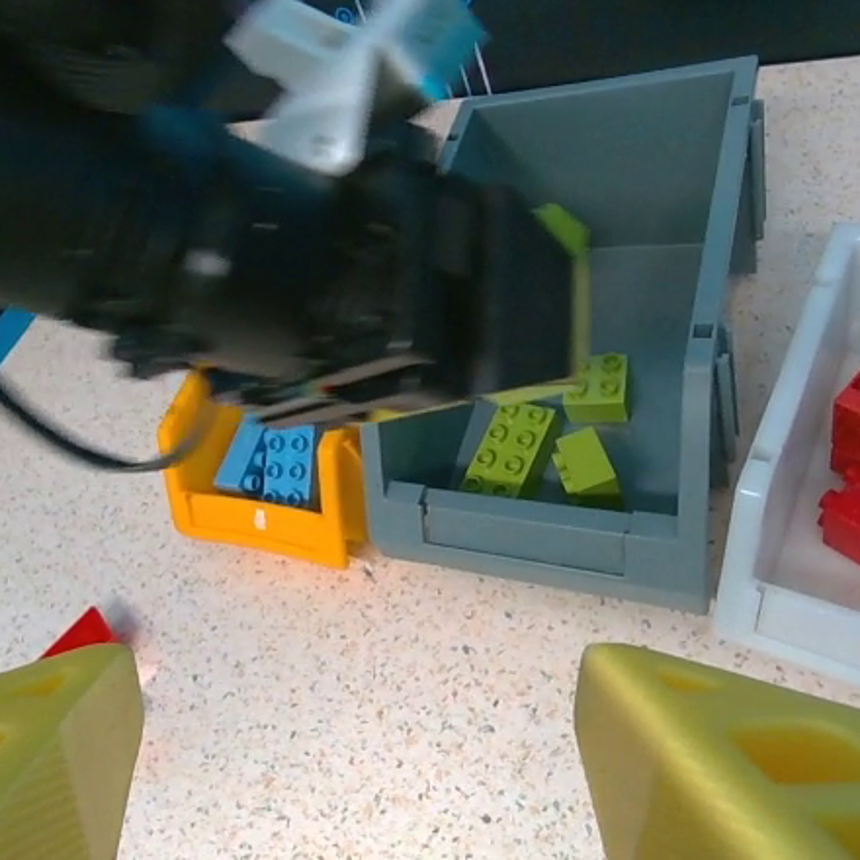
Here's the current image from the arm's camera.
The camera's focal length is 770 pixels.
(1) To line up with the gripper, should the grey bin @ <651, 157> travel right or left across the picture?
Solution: Left
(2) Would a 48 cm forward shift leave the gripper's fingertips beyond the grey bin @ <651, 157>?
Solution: Yes
